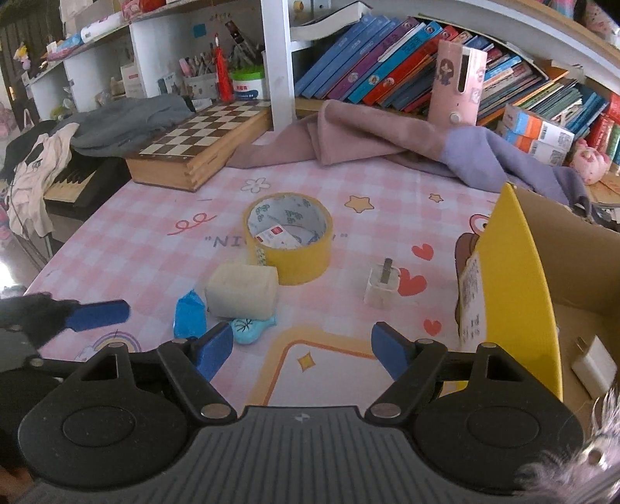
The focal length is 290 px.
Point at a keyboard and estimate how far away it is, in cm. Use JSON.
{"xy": [74, 182], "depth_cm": 43.8}
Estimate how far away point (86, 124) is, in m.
0.504
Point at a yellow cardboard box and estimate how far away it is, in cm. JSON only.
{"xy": [519, 279], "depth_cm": 13.8}
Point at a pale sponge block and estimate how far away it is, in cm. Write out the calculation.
Pixel: (242, 292)
Opposite edges: (204, 288), (278, 292)
Span in pixels = √((278 - 204)² + (292 - 288)²) = 74 px
Physical span ≈ 6.2 cm
Distance = focal length × physical span / span in pixels = 290 × 6.2 / 74 = 24.3 cm
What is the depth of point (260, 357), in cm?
22.3
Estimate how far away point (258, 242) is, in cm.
25.3
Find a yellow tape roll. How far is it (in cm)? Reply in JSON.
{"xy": [288, 237], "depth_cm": 29.4}
